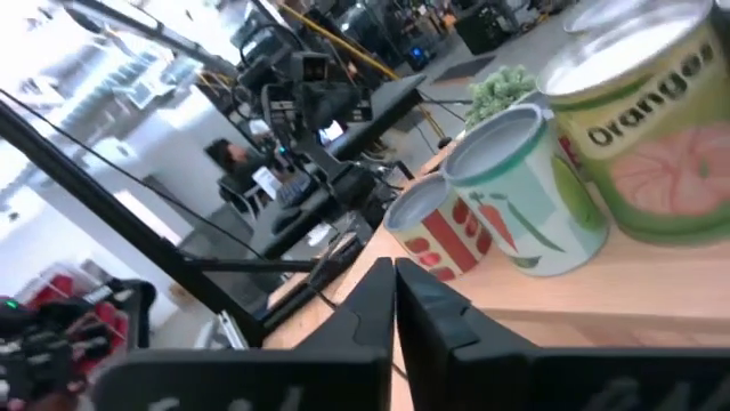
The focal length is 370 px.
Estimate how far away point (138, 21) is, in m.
2.86
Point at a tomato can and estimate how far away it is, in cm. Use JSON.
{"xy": [431, 223], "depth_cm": 25.7}
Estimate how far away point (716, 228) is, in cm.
16.9
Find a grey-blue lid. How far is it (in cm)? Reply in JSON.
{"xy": [424, 198], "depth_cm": 29.9}
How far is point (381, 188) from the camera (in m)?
0.78
